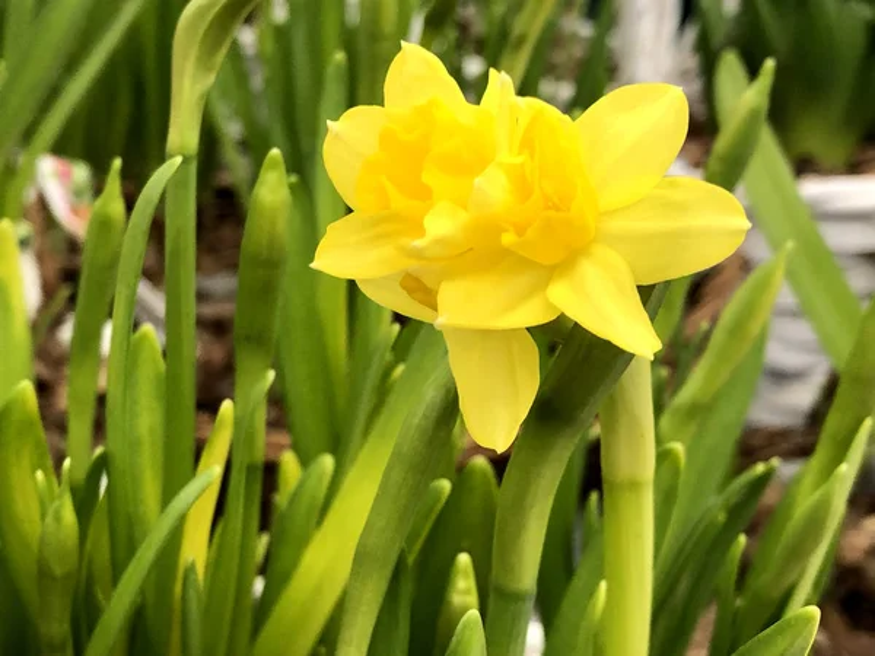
The camera is separated from the yellow petal at (675, 229) by 17 cm.
Depth-wise, of the daffodil bud at (94, 318) and the yellow daffodil flower, the nearer is the yellow daffodil flower.
The yellow petal at (675, 229) and pixel (374, 459) are 9 cm apart.
The range from the camera to the green leaf at (121, 359) is 24 cm.
Ranking pixel (8, 522) and pixel (616, 229) by depth, the farther comes out as pixel (8, 522).
The vector from the green leaf at (121, 359) to the yellow daffodil flower at (518, 219) has a length of 10 cm.
From the viewpoint of this photo, pixel (709, 529) is 25 cm away.
